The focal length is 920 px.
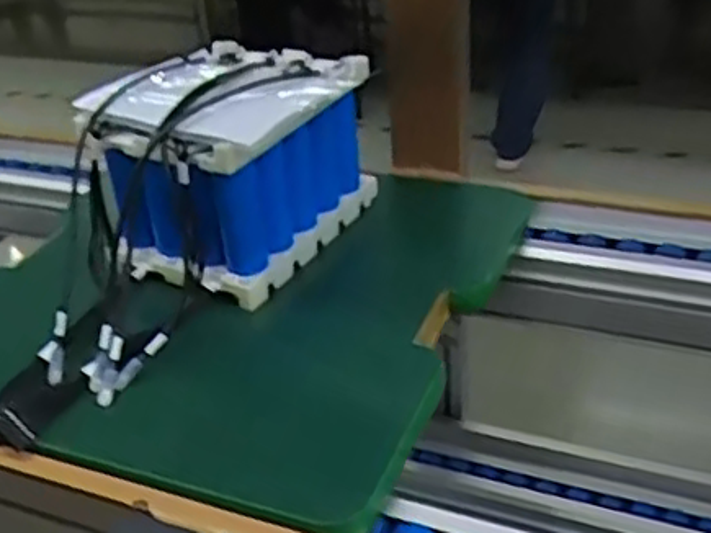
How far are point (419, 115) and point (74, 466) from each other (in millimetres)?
651

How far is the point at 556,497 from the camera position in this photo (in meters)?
1.141

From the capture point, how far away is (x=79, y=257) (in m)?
0.852

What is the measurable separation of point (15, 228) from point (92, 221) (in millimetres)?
448

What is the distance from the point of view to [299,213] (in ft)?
2.864

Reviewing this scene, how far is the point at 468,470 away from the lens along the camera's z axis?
1.194 m

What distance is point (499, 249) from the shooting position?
0.970m

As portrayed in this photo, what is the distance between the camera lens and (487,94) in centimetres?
283.0

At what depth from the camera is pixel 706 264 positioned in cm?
91.5

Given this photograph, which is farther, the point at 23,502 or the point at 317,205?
the point at 317,205

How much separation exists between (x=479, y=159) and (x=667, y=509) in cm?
192.2

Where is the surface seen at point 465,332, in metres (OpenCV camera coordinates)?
(0.135, 0.082, 1.140)

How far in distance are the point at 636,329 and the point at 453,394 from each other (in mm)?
373

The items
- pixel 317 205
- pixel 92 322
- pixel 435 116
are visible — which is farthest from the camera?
pixel 435 116

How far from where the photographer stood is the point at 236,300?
2.738 feet

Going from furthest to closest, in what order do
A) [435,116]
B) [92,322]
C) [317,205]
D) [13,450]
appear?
[435,116] → [317,205] → [92,322] → [13,450]

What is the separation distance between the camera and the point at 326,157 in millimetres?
884

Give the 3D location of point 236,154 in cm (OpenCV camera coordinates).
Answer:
(-9.6, -9.1, 73.7)

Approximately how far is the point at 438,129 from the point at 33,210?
54.2 centimetres

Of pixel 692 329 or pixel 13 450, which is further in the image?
pixel 692 329

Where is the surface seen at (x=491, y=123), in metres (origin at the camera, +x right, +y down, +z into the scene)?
(0.426, -0.450, 2.902)

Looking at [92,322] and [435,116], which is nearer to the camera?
[92,322]

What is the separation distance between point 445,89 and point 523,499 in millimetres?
517
